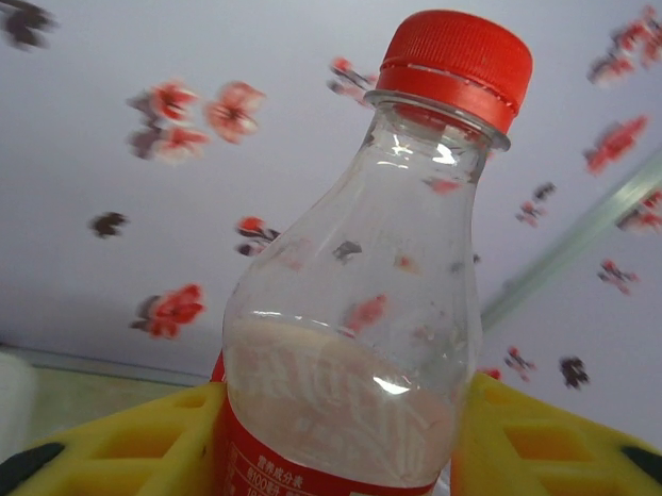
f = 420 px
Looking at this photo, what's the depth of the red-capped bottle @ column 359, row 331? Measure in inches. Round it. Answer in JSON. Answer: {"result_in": 3}
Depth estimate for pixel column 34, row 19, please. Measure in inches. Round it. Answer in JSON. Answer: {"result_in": 14}
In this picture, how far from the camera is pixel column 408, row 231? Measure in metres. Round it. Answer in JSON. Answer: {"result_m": 0.08}
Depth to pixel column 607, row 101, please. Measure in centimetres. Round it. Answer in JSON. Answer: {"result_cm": 64}
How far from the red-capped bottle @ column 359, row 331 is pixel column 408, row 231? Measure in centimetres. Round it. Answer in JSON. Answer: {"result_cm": 2}
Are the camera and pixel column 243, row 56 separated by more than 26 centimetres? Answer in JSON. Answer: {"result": true}
